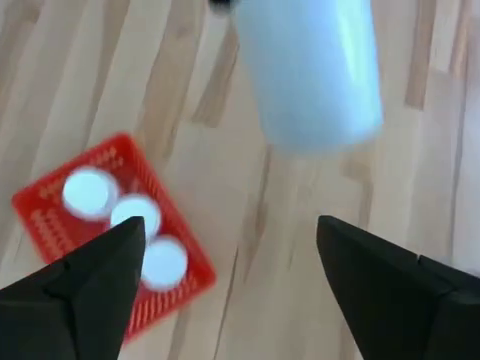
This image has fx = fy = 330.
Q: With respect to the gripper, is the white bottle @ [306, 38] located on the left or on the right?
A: right
